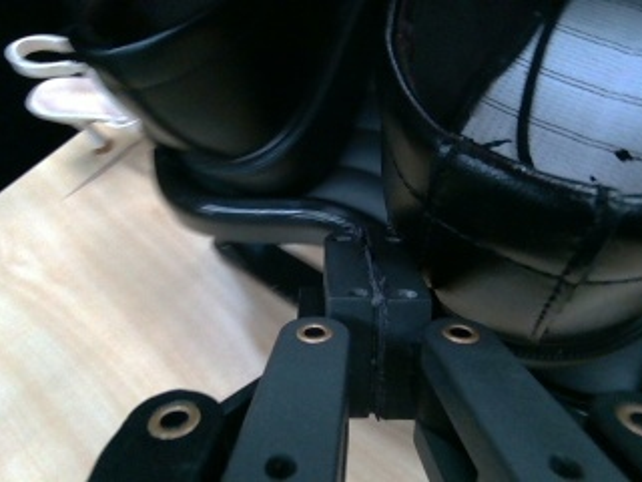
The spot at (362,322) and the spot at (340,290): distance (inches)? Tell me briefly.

Straight line: 0.3 in.

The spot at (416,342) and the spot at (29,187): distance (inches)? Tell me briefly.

Straight line: 17.8 in.

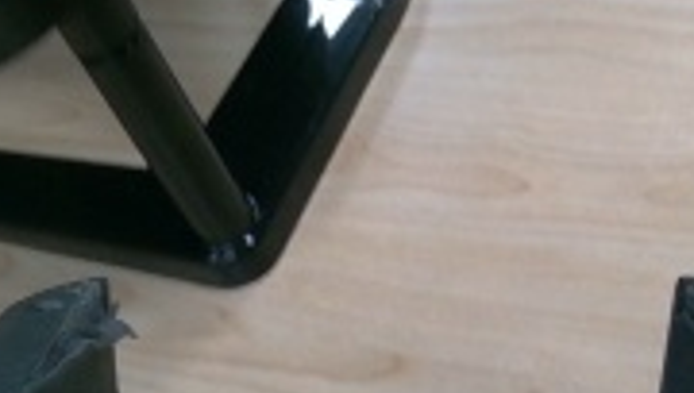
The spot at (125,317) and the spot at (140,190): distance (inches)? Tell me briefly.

Straight line: 1.5 in.

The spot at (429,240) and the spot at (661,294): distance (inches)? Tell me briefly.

Straight line: 2.3 in.

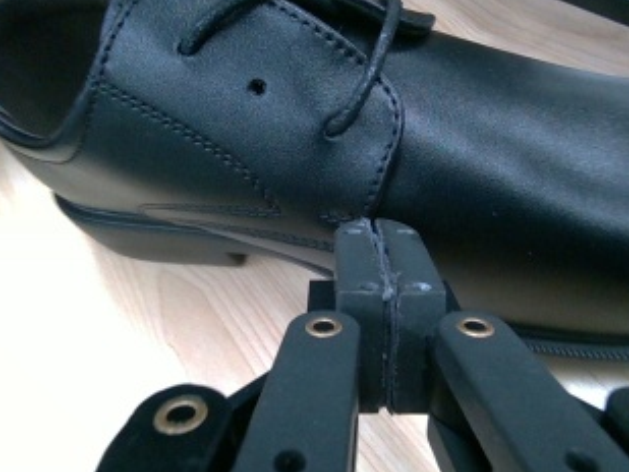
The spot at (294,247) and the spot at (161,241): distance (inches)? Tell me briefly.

Straight line: 2.6 in.

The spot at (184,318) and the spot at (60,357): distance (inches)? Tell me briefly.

Straight line: 2.3 in.

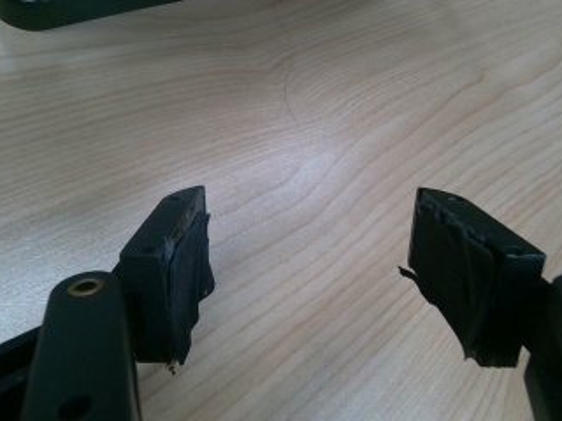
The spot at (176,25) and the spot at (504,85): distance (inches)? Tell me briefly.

Straight line: 8.1 in.

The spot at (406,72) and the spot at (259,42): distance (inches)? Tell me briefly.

Straight line: 3.4 in.

